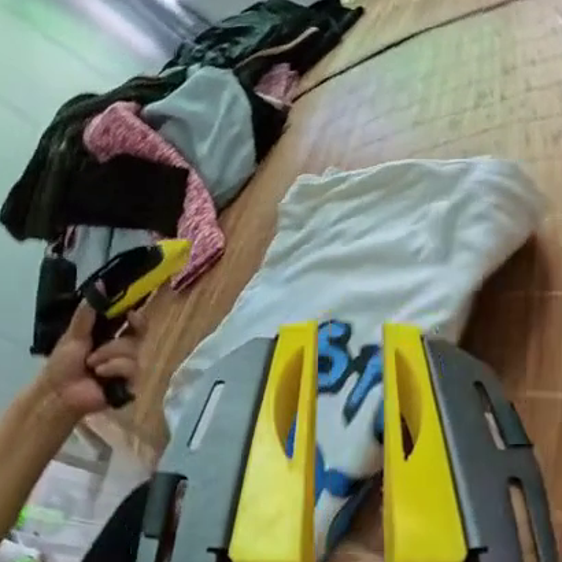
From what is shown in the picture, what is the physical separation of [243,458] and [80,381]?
319 mm

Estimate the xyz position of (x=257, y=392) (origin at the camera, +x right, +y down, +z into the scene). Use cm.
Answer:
(-0.6, 2.7, 9.2)

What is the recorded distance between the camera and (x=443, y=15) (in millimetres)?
594

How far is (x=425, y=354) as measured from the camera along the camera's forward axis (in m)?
0.097

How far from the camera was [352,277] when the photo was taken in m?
0.343

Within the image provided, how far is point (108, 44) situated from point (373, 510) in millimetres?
3141

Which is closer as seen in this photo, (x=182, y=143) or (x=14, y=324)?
(x=182, y=143)

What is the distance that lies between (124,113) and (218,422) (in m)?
0.907

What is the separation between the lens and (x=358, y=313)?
0.312 m

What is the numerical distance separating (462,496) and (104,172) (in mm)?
918

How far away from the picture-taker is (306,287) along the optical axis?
390 millimetres

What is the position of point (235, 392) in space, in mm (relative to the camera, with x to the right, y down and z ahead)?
(-12, 27, 92)

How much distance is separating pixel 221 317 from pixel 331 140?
0.324 metres

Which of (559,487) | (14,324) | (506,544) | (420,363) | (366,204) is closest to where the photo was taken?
(506,544)

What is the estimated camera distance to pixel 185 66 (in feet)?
3.145

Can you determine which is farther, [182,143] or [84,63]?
[84,63]

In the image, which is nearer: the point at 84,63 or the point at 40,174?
the point at 40,174

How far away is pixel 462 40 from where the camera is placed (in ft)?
1.629

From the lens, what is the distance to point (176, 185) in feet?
2.572

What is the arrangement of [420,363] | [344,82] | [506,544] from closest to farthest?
[506,544] → [420,363] → [344,82]

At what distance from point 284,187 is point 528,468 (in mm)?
605

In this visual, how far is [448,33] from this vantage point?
53.8cm

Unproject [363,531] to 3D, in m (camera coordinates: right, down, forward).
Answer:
(0.051, 0.166, 0.216)
